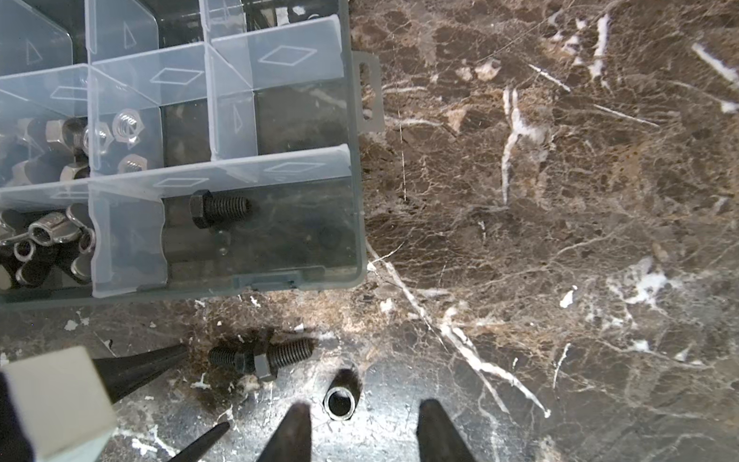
**Find the real distance, not the image one, between the black nut @ column 340, row 401 and the spot at column 667, row 222. (Unit: millimetres) A rough figure will do. Number only.**
229

**Camera-to-black nut @ column 340, row 401 range (millimetres)? A rough figure will do. Number only.**
204

**Is it more than 100 millimeters from the camera to the spot at column 490, row 35?**
yep

**Tell me the distance from the camera to the spot at column 96, row 259. (Unit: millimetres) A rough figure will do. Number only.**
172

**depth from camera for the spot at column 418, row 264
(Unit: millimetres) A rough figure will do. Number only.**
212

